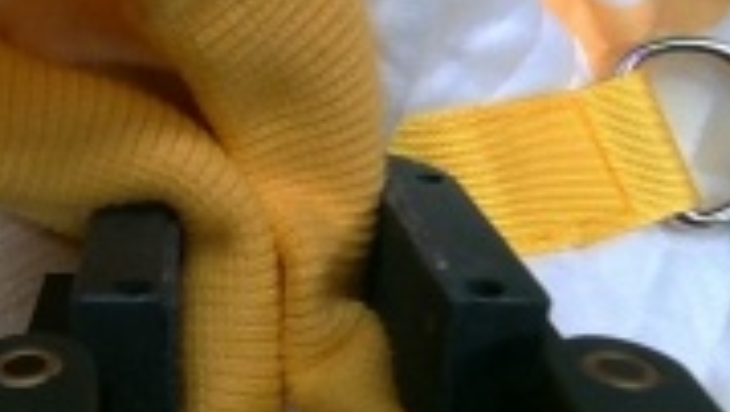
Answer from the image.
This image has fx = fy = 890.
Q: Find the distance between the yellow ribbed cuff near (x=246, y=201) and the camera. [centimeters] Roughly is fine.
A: ~8cm
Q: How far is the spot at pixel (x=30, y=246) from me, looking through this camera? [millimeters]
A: ~103mm
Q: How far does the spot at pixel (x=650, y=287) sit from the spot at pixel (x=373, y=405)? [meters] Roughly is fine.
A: ~0.04m
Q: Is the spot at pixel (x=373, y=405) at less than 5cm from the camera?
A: No
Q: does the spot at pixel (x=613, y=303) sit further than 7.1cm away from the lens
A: Yes
